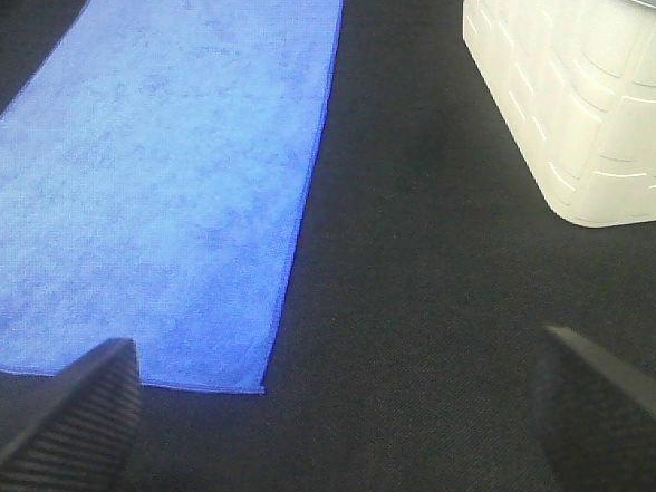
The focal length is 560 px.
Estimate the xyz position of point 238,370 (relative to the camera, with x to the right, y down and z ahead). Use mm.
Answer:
(-59, 82, 372)

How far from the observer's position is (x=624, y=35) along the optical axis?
11.35 inches

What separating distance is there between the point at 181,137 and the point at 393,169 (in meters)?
0.194

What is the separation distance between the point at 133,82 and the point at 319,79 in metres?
0.185

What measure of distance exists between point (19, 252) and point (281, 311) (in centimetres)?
21.3

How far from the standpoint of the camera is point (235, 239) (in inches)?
17.15

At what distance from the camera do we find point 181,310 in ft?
1.312

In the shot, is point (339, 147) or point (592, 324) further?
point (339, 147)

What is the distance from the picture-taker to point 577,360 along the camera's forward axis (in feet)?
0.330

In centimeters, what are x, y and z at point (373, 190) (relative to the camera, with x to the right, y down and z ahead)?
(3.7, -4.6, 46.0)

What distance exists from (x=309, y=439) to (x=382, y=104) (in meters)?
0.314

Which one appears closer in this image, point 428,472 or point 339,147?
point 428,472

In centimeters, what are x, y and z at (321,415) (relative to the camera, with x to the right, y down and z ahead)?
(-0.4, 10.5, 35.1)

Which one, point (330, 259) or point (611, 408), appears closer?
point (611, 408)

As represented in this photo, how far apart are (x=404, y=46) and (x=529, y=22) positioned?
200 mm

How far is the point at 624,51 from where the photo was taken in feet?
0.966

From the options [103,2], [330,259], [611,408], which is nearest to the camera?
[611,408]

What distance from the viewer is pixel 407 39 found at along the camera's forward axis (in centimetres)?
58.0

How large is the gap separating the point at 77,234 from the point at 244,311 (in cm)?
15.6

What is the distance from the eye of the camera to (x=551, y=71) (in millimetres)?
371

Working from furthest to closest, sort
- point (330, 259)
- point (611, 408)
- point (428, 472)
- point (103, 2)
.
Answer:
point (103, 2)
point (330, 259)
point (428, 472)
point (611, 408)

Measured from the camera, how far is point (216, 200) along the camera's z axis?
46.0 cm

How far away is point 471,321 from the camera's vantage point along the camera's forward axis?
0.385 m
